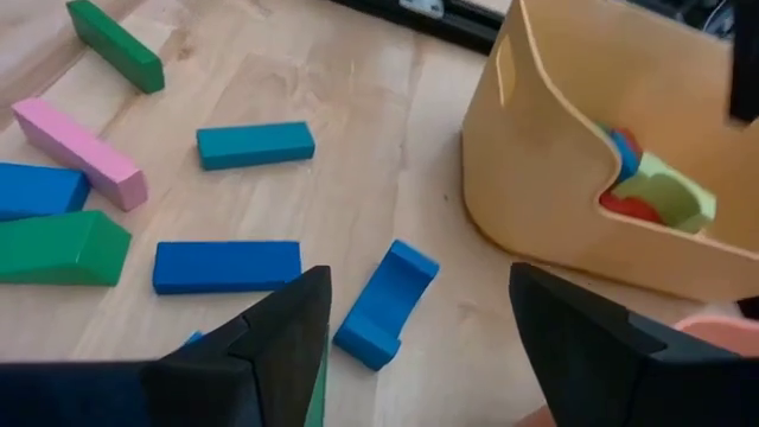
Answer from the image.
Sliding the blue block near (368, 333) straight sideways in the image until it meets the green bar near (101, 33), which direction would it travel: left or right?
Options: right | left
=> left
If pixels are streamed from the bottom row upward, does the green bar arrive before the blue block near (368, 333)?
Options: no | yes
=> no
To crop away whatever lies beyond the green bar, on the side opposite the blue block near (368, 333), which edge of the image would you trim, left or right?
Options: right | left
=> left
